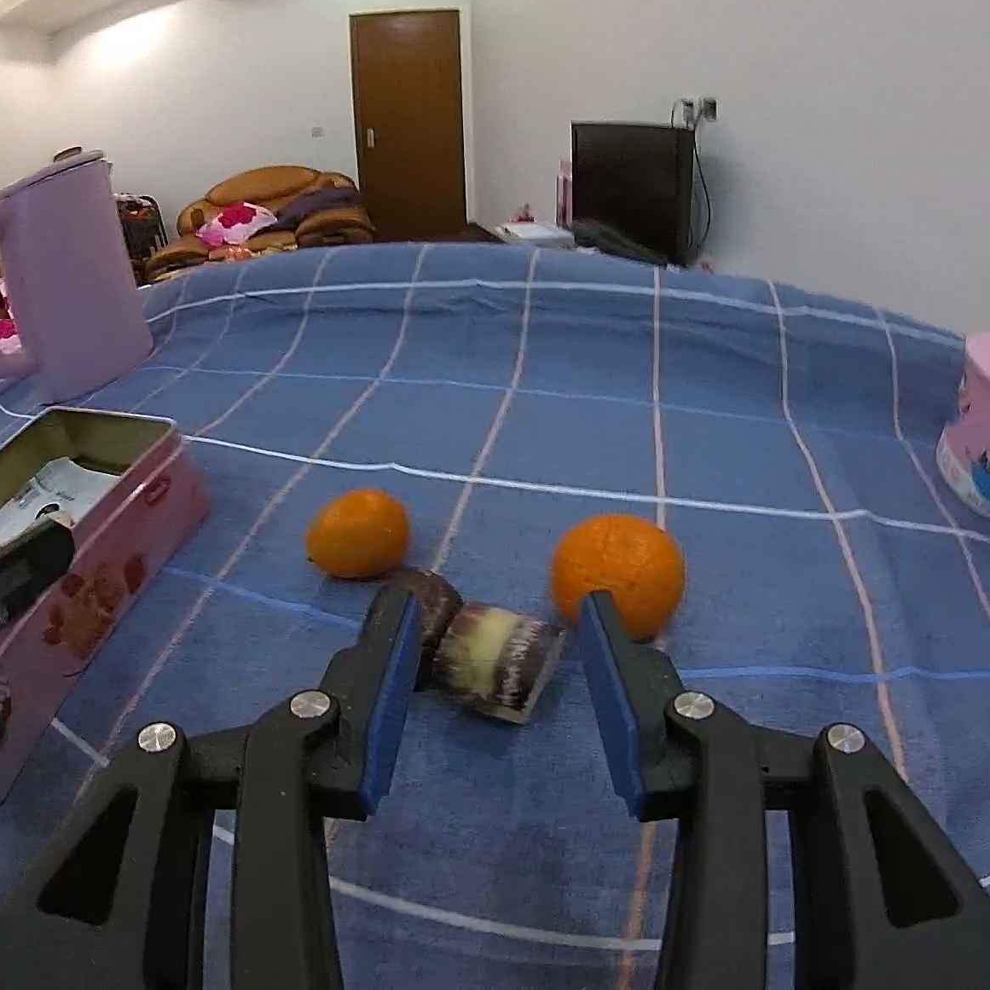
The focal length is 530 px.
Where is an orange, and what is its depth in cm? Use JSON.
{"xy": [616, 552], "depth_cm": 16.6}
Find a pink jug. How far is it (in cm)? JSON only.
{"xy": [75, 303], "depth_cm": 33.1}
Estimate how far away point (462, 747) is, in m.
0.143
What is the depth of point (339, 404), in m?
0.313
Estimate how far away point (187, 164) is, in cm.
308.6
